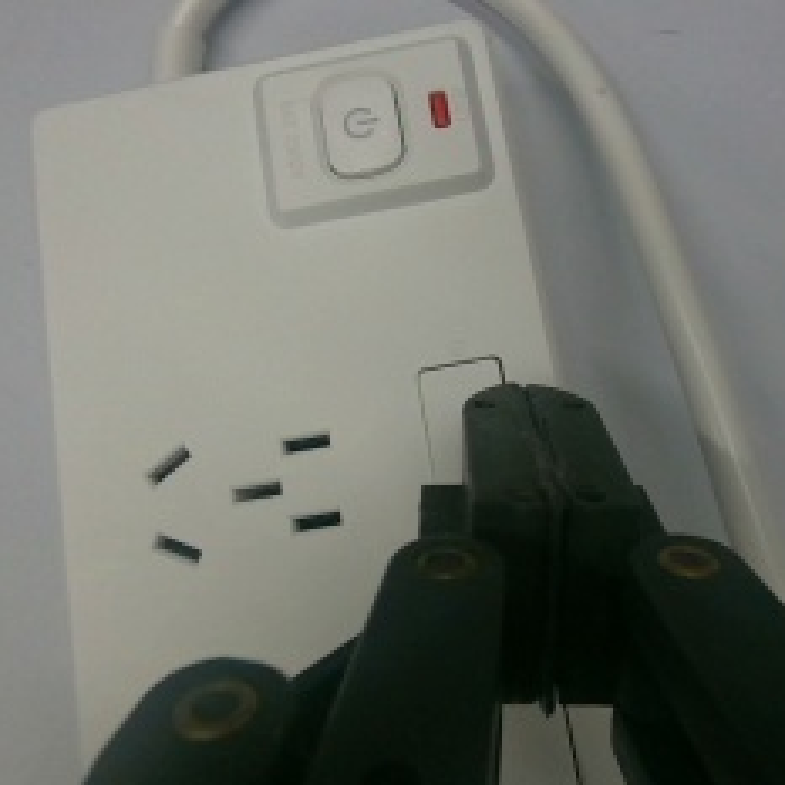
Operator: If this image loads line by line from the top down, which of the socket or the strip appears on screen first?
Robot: the strip
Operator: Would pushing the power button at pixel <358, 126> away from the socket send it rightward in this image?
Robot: yes
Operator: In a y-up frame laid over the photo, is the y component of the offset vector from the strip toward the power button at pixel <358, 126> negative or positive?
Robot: positive
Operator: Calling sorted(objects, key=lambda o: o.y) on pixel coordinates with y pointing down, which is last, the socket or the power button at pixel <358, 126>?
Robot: the socket
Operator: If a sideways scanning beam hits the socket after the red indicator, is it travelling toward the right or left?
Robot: left
